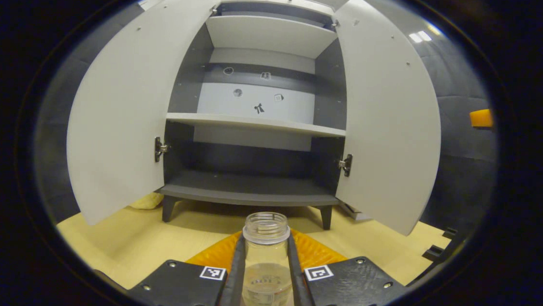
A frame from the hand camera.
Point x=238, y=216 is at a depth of 18.5 in.
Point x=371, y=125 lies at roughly 11.7 in from the camera.
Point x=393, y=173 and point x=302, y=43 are 26.7 in apart.
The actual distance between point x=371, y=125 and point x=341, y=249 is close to 15.0 in.
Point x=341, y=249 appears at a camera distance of 12.7 in.
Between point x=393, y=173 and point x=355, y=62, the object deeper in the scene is point x=355, y=62.
